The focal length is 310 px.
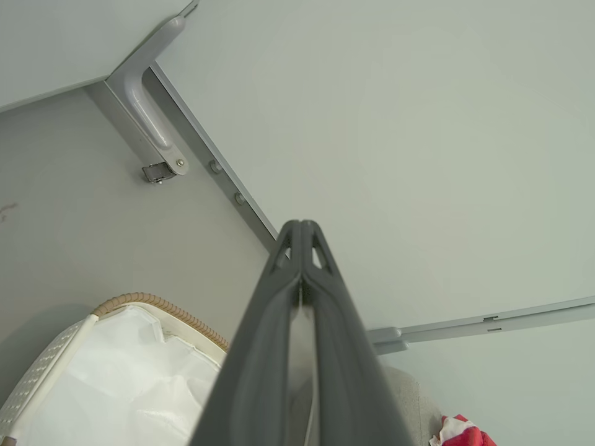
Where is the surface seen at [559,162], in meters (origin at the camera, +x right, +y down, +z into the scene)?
(0.467, -0.107, 0.527)

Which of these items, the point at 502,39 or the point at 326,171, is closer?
the point at 502,39

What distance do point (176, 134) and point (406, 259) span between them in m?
0.62

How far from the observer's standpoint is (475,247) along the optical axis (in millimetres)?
677

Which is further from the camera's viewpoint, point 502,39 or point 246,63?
point 246,63

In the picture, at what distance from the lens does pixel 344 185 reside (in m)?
0.66

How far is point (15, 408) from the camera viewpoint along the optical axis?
0.27 meters

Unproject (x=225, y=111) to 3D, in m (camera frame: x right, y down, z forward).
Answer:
(-0.148, -0.232, 0.620)

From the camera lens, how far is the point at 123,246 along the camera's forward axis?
20.28 inches

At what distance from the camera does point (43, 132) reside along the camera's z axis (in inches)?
18.05

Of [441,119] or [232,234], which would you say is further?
[232,234]

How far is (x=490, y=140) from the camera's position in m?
0.54

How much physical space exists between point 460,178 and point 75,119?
2.369 ft

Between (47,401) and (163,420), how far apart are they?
0.16m

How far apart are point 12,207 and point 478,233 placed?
2.722ft

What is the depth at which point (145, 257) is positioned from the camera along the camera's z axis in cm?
54.4

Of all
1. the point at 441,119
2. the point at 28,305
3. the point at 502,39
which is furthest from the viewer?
the point at 441,119

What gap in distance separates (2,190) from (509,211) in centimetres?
86.3

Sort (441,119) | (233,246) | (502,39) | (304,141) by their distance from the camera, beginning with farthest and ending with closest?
(233,246) → (304,141) → (441,119) → (502,39)

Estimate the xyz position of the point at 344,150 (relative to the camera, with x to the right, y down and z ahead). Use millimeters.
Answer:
(97, -148, 614)

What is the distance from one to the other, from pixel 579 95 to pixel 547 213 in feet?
0.77

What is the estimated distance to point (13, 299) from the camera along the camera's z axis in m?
0.37

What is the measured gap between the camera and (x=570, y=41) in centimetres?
42.1
